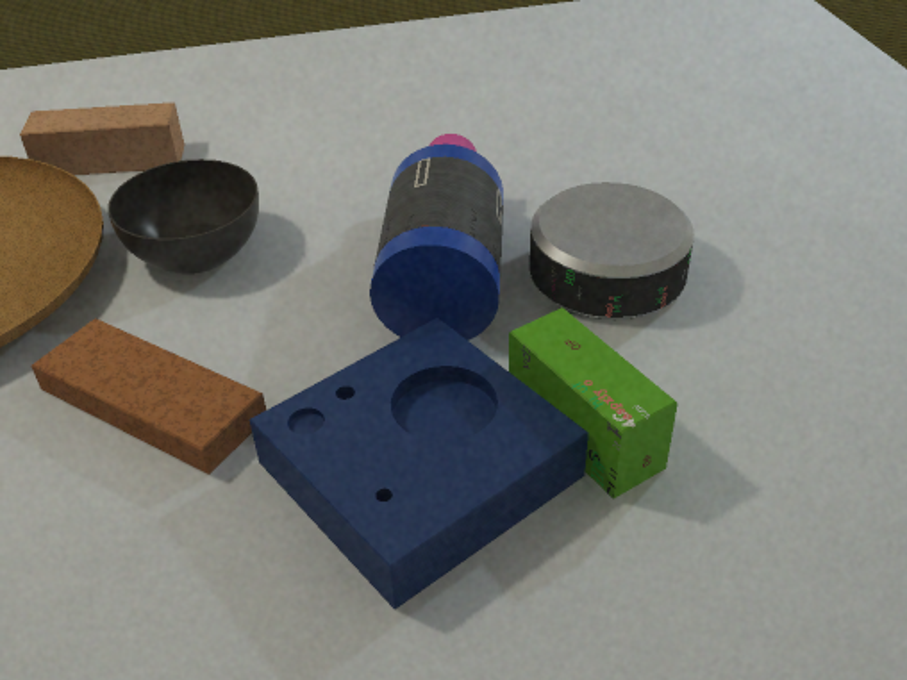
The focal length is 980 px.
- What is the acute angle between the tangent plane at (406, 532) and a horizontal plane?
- about 0 degrees
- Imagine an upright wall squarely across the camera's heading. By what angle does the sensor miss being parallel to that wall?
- about 41 degrees
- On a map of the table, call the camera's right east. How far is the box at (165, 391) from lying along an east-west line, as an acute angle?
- about 31 degrees
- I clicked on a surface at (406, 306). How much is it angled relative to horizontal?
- about 90 degrees
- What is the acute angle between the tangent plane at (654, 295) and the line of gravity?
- about 0 degrees
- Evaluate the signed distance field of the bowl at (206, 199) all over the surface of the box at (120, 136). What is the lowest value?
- about 55 mm
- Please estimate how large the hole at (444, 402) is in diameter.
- about 46 mm
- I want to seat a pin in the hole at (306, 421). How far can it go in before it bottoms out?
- about 3 mm
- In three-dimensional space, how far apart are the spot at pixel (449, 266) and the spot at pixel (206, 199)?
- about 192 mm
